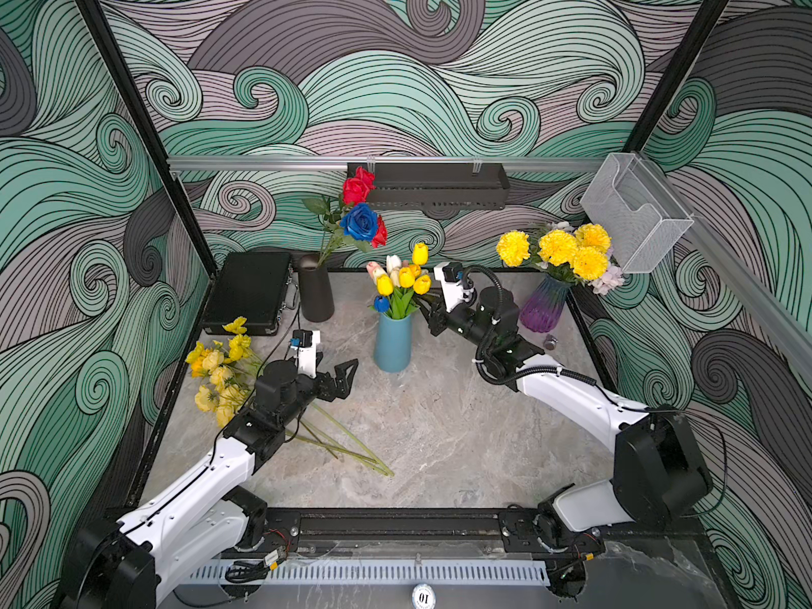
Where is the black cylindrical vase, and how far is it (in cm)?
(314, 277), 98.0 cm
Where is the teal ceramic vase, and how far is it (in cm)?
(393, 335), 87.3 cm
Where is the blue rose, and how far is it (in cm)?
(361, 223), 70.4 cm
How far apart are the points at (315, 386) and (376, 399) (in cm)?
27.6
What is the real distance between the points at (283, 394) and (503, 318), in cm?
38.4
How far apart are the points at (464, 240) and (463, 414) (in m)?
0.56
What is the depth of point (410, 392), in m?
0.95
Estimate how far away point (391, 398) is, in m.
0.94
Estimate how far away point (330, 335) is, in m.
1.07
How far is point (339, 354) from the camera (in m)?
1.04
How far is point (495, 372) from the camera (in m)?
0.63
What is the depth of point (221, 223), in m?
1.14
